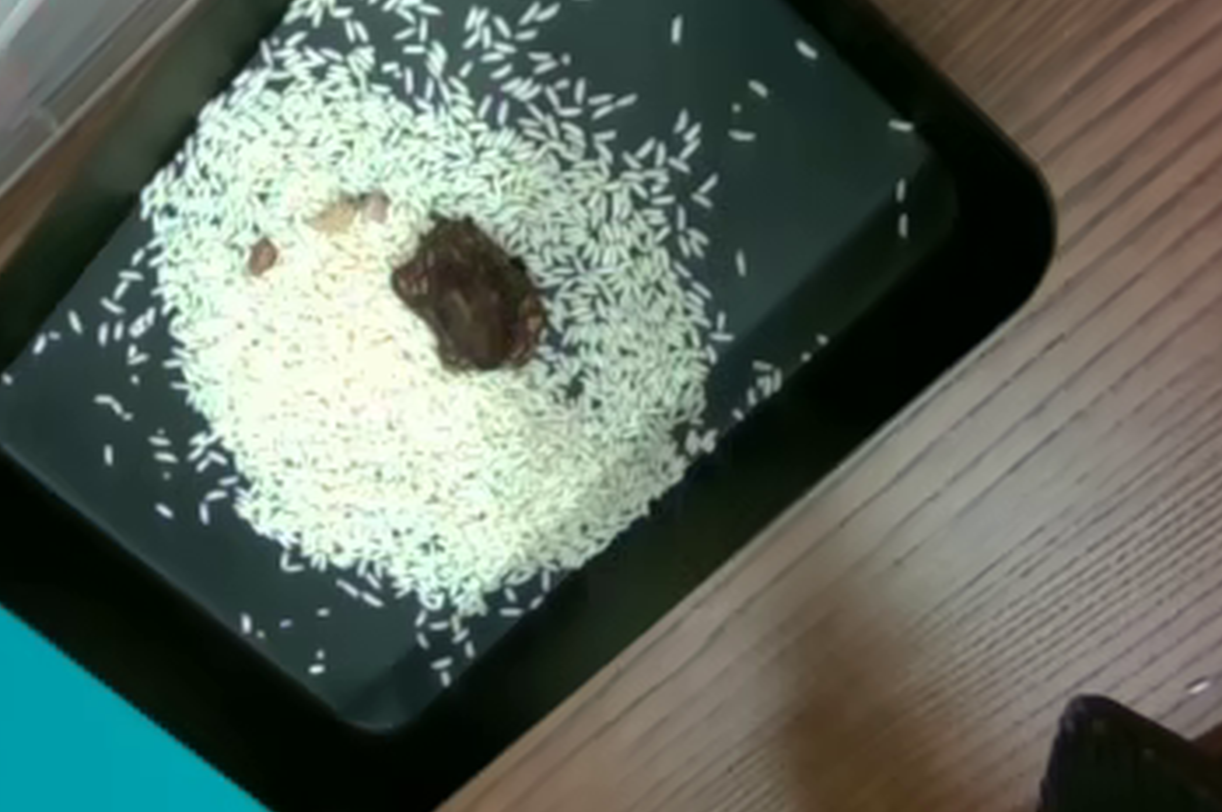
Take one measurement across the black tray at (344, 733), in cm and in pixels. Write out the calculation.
Physical span ≈ 20.1 cm
Opposite edges: (170, 47), (702, 579)
Apparent span = √((702 - 170)² + (579 - 47)²) = 752 px
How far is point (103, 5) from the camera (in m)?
0.292
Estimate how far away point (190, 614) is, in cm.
35.8
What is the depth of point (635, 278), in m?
0.310
